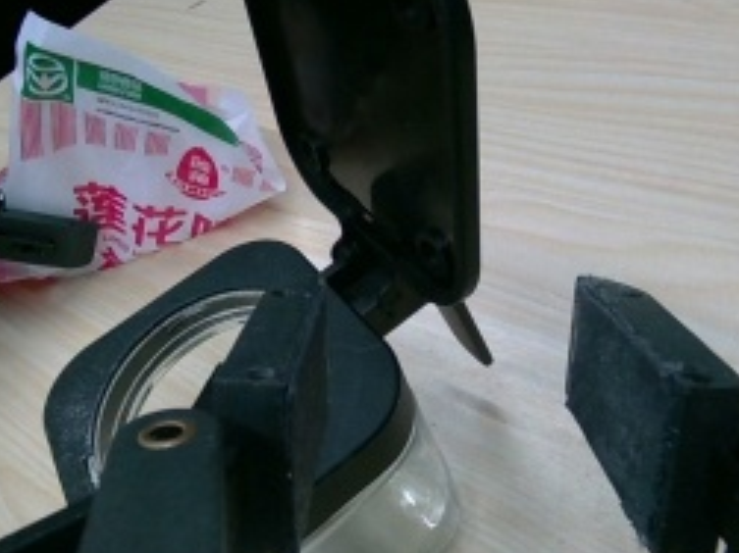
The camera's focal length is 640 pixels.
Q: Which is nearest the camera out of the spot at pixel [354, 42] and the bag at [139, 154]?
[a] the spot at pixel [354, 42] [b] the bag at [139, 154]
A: [a]
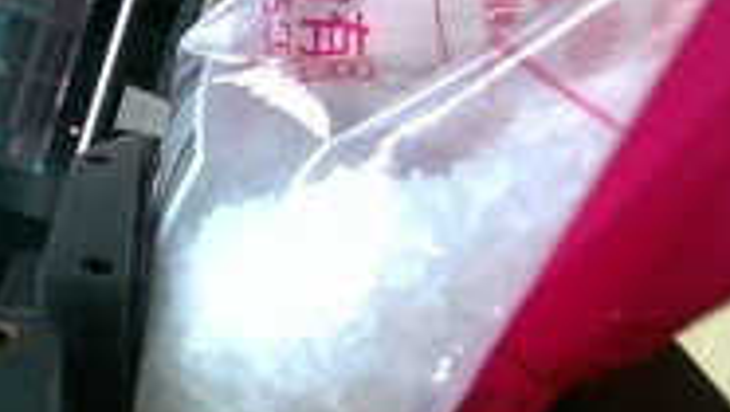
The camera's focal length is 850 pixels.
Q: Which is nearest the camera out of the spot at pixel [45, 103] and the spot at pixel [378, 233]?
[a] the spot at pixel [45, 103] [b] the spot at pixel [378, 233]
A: [b]
